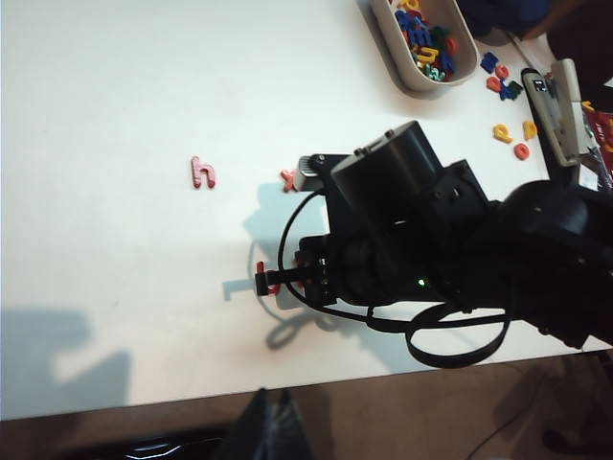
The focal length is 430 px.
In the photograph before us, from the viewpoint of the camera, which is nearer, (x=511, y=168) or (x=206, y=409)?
(x=511, y=168)

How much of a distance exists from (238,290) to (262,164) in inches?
5.45

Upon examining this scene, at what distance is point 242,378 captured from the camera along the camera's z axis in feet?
1.296

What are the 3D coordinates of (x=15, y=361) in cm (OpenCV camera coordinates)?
(-22.8, 10.0, 33.2)

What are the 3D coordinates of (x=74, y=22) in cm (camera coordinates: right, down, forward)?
(-23.4, -20.3, 42.4)

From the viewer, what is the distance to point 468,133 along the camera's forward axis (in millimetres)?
610

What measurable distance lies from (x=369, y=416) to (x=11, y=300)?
1.060 metres

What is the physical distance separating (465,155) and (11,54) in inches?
20.64

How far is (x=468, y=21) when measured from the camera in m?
0.644

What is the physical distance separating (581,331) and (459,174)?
102mm

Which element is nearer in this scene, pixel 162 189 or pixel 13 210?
pixel 13 210

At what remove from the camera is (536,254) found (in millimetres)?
203

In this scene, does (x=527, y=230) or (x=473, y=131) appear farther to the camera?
(x=473, y=131)

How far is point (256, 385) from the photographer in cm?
39.8

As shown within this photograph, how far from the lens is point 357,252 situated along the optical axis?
1.043 ft

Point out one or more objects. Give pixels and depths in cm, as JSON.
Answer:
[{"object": "pale tray", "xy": [421, 57], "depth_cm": 58.2}]

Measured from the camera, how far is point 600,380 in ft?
5.254

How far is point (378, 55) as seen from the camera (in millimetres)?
581
